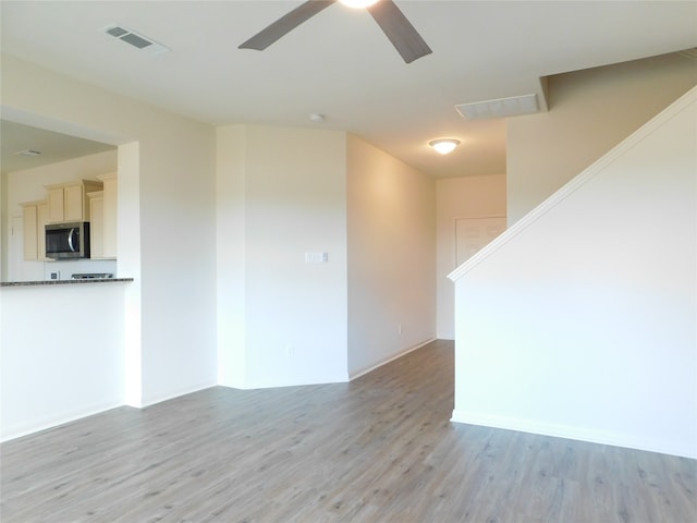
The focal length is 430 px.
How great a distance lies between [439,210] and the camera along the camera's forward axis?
297 inches

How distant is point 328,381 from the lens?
463 centimetres

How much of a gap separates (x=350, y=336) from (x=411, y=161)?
9.13ft

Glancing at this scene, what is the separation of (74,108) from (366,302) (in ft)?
11.1

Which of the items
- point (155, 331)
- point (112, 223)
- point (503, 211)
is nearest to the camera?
point (155, 331)

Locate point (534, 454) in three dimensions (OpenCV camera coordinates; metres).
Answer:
(1.23, 1.28, 2.86)

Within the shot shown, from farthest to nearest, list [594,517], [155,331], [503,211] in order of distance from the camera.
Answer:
[503,211] → [155,331] → [594,517]

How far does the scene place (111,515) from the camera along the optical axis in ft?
7.16

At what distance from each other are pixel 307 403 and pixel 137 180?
8.26ft

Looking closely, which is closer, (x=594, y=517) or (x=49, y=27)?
(x=594, y=517)

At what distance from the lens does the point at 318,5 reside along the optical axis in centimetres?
190

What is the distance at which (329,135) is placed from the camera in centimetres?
468

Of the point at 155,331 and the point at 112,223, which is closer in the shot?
the point at 155,331

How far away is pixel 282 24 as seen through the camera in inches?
79.3

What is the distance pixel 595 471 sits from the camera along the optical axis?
2623 mm

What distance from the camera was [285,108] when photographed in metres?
4.01

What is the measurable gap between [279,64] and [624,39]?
92.6 inches

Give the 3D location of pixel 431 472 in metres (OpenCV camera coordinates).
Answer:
(0.51, 1.28, 2.63)

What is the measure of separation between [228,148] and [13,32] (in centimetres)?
207

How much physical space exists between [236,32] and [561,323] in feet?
9.77

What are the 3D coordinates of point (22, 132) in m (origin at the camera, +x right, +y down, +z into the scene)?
(-3.46, -1.37, 4.57)

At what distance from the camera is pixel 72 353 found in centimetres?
355

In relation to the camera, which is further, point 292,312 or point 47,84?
point 292,312
